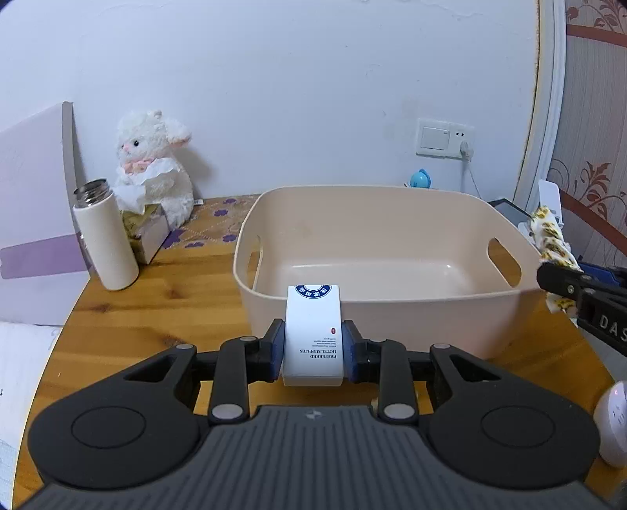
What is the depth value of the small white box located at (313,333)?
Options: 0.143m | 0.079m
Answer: 0.143m
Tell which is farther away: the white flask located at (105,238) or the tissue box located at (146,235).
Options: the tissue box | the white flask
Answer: the tissue box
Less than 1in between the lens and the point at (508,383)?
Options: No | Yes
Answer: No
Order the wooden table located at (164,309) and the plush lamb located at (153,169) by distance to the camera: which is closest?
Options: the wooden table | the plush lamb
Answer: the wooden table
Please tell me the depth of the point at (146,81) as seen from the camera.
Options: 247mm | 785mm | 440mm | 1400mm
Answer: 440mm
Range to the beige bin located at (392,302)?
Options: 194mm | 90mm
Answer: 194mm
